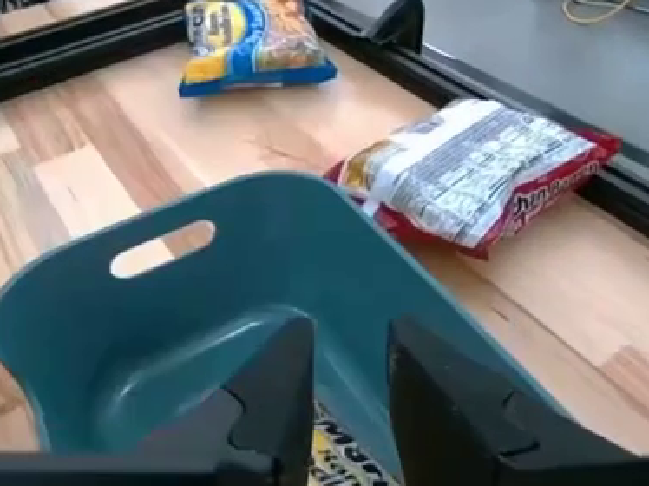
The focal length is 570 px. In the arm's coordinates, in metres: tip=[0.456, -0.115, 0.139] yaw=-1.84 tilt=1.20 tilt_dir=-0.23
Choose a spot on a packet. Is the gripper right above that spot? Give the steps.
Packet: pixel (346, 485)
Going straight down, the gripper lands: below the picture
Gap right in the picture ≈ -0.003 m
Gap up in the picture ≈ 0.020 m
Picture right, in the arm's axes = (cos(yaw), sin(yaw)) = (cos(-1.84), sin(-1.84)) = (-0.266, -0.964)
Picture up, in the arm's axes = (-sin(yaw), cos(yaw)) = (0.964, -0.266)
Move = gap right × picture right + gap up × picture up = -0.003 × (-0.266, -0.964) + 0.020 × (0.964, -0.266) = (0.020, -0.002) m
Target = tip + move = (0.456, -0.115) + (0.020, -0.002) = (0.476, -0.117) m
Length of the move = √(0.020² + (-0.002)²) = 0.02010 m
Lined up (within 0.02 m)? 0.02010 ≥ 0.02, so no
